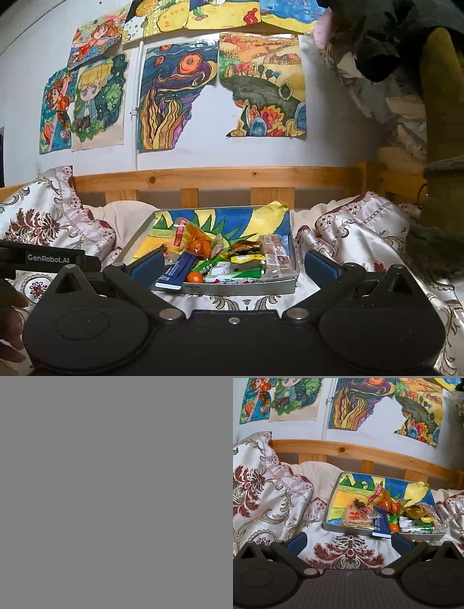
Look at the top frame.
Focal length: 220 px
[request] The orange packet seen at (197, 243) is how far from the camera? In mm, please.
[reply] 409 millimetres
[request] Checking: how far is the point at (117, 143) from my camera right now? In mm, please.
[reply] 624 millimetres
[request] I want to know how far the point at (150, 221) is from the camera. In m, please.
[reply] 0.545 metres
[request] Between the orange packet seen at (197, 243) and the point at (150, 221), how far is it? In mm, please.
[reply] 204 millimetres
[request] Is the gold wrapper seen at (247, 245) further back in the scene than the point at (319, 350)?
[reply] Yes
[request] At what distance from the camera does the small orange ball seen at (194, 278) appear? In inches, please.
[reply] 13.2 inches
